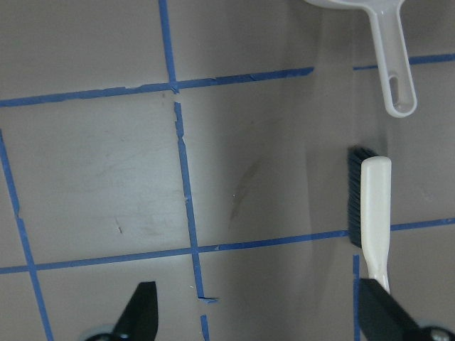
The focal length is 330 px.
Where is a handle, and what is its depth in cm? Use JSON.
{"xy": [400, 99], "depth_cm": 36.7}
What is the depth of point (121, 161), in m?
0.452
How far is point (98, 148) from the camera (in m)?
0.447
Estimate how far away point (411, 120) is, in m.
0.455
